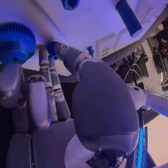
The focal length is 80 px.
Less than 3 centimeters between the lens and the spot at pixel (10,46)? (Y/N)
N

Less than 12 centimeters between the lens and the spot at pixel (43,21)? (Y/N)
Y

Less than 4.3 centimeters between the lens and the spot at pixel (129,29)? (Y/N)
N

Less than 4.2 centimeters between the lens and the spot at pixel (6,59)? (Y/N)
N

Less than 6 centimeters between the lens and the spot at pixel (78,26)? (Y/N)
N

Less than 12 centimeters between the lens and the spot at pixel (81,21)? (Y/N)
Y

